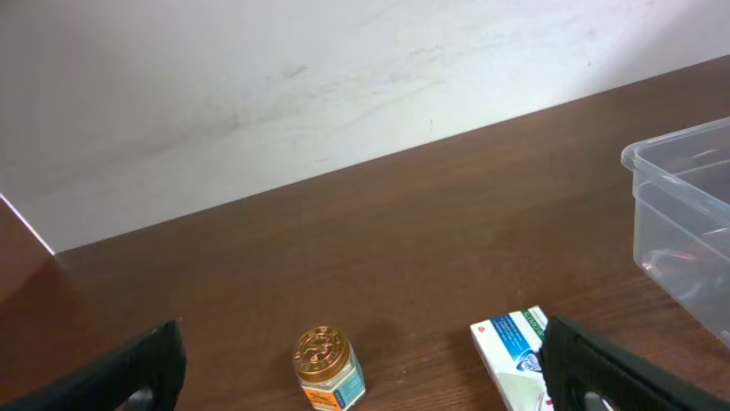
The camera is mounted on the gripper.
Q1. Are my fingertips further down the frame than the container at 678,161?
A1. Yes.

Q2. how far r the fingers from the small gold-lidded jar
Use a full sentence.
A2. The gap from the gripper tips to the small gold-lidded jar is around 15.8 centimeters.

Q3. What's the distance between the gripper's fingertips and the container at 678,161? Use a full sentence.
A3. Measured at the fingertips, my distance to the container at 678,161 is 29.3 centimeters.

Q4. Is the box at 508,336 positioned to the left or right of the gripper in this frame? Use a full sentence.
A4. The lateral correction needed for the box at 508,336 is to the right.

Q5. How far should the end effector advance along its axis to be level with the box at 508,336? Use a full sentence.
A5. The approach-axis offset between the TCP and the box at 508,336 is 11.2 centimeters.

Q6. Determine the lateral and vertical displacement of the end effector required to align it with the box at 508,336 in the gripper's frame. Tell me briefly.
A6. Go 9.5 centimeters right and 11.3 centimeters down.

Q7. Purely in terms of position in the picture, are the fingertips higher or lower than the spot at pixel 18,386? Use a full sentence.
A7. The fingertips are higher in the picture.

